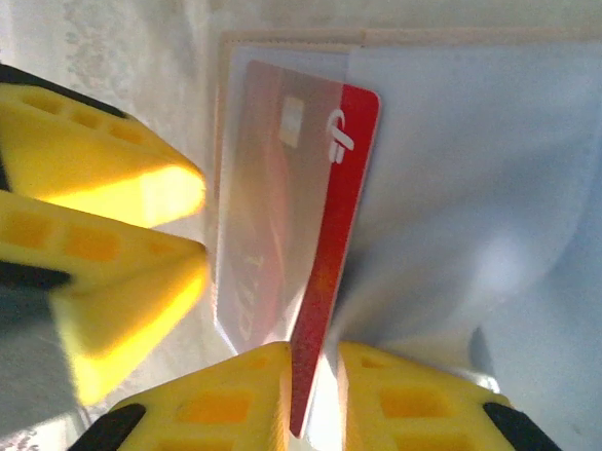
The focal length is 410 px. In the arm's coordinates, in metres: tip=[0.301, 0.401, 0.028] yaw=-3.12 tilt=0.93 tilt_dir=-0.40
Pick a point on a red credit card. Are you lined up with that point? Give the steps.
Red credit card: at (351, 121)
Going straight down, the gripper lands at: (319, 359)
Offset right in the image ~ 0.011 m
Offset up in the image ~ 0.054 m
Image right, in the arm's axes = (cos(yaw), sin(yaw)) = (cos(-3.12), sin(-3.12)) = (-1.000, -0.022)
Image up, in the arm's axes = (-sin(yaw), cos(yaw)) = (0.022, -1.000)
Move = offset right * image right + offset up * image up = 0.011 * (-1.000, -0.022) + 0.054 * (0.022, -1.000) = (-0.010, -0.054) m
New position = tip + move = (0.301, 0.401) + (-0.010, -0.054) = (0.291, 0.347) m
Length of the move = sqrt((-0.010)**2 + (-0.054)**2) = 0.055 m
Lined up (within 0.02 m)? 0.055 >= 0.02, so no
